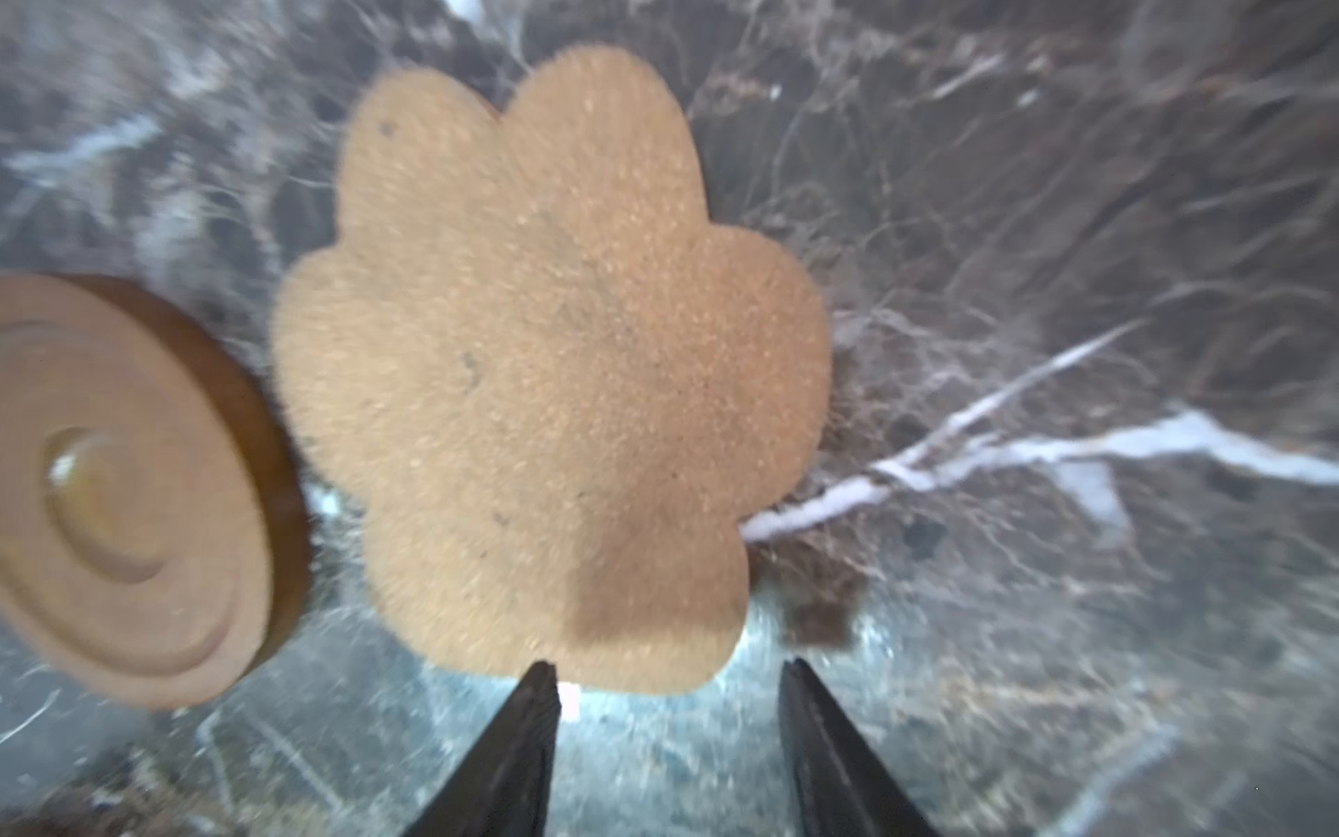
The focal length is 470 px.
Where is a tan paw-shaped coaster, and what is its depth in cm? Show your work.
Position in the image: (537, 428)
Opposite edges: (294, 270), (799, 474)
Size in the image = √((799 − 294)² + (474 − 270)²) = 545 px
Physical size ≈ 11.1 cm
Depth = focal length × physical size / size in the image = 470 × 11.1 / 545 = 9.6 cm
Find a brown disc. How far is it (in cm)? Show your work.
Position in the image: (150, 498)
Opposite edges: (154, 297), (154, 706)
Size in the image = 706 − 297 = 409 px
Physical size ≈ 10.6 cm
Depth = focal length × physical size / size in the image = 470 × 10.6 / 409 = 12.2 cm
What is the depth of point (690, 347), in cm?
8.8
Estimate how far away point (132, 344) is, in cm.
10.4
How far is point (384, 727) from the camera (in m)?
0.133
